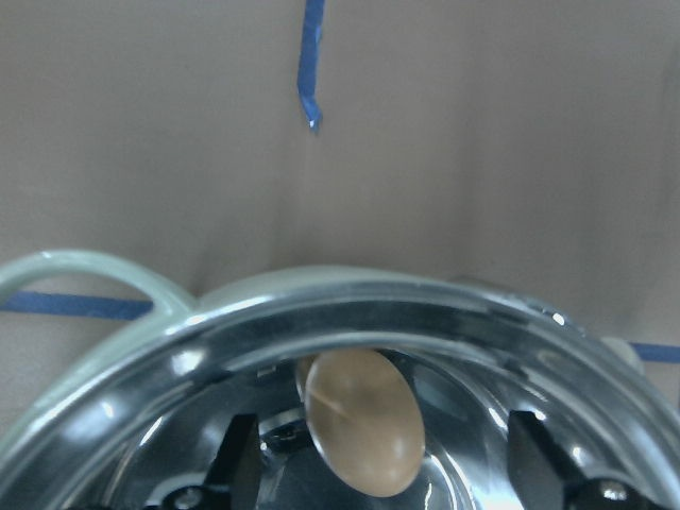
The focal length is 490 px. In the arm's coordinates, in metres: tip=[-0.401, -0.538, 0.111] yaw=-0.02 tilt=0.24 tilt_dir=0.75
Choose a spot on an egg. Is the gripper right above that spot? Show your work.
Egg: at (364, 420)
Spot straight below the gripper: (360, 407)
Gap right in the image: about 0.002 m
Gap up in the image: about -0.005 m
Image right, in the arm's axes = (cos(yaw), sin(yaw)) = (cos(-0.02), sin(-0.02)) = (1.000, -0.020)
Image up, in the arm's axes = (-sin(yaw), cos(yaw)) = (0.020, 1.000)
Move = gap right * image right + gap up * image up = 0.002 * (1.000, -0.020) + (-0.005) * (0.020, 1.000) = (0.002, -0.005) m
Goal = tip + move = (-0.401, -0.538) + (0.002, -0.005) = (-0.399, -0.543) m
Distance to move = sqrt(0.002^2 + (-0.005)^2) = 0.005 m
Lined up (within 0.02 m)? 0.005 < 0.02, so yes
